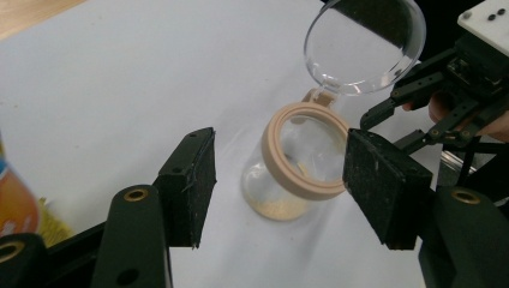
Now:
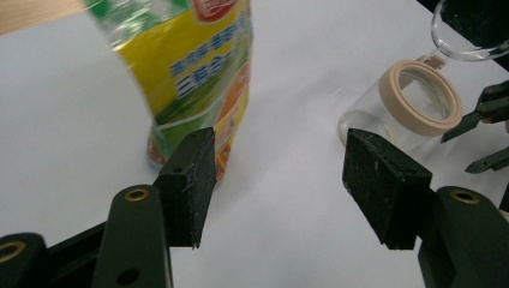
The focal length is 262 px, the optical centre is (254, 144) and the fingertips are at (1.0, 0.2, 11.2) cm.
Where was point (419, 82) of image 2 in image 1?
[312, 121]
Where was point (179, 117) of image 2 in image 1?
out of view
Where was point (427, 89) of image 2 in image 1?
[323, 127]
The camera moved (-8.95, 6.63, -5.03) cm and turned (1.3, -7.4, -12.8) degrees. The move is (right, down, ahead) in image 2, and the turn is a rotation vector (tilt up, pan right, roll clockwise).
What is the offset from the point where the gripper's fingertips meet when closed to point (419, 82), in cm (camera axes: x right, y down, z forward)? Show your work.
In image 1: (312, 121)
Lens distortion: small
With the camera's turn undone = (312, 121) rotated by (-1.3, 7.4, 12.8) degrees = (352, 144)
Disparity in x = 352 - 419 = -67 px
Pixels from centre = 352 - 254 = 98 px
Depth = (focal length * move right - pixels from centre * move ahead) / disparity = (262 * (-8.95) - 98 * (-5.03)) / (-67) = (-2344.9 - (-492.94)) / (-67) = -1851.96 / (-67) = 27.6 cm
Right of the camera ≈ 17.6 cm
Down from the camera ≈ -6.6 cm
From the fingertips = (right, down, depth) - fingertips = (17.6, -6.6, 27.6) - (1.0, 0.2, 11.2) = (16.6, -6.8, 16.4) cm
Would the fingertips close on that exact spot? no
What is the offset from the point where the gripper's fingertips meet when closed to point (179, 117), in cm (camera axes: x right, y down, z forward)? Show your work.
In image 1: out of view, so can't triangulate
Depth by eye ≈ 10.9 cm
Right of the camera = (x - centre x) * depth / focal length = (179 - 254) * 10.9 / 262 = -3.1 cm
Down from the camera = (y - centre y) * depth / focal length = (117 - 144) * 10.9 / 262 = -1.1 cm
From the fingertips = (right, down, depth) - fingertips = (-3.1, -1.1, 10.9) - (1.0, 0.2, 11.2) = (-4.1, -1.3, -0.3) cm
Would the fingertips close on that exact spot? maybe
